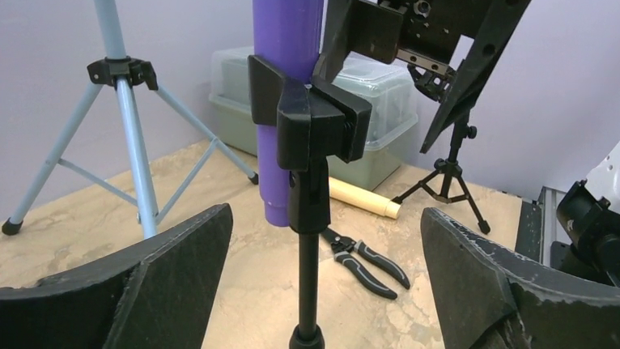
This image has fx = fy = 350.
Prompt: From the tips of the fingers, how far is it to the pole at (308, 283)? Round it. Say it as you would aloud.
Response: Eight centimetres

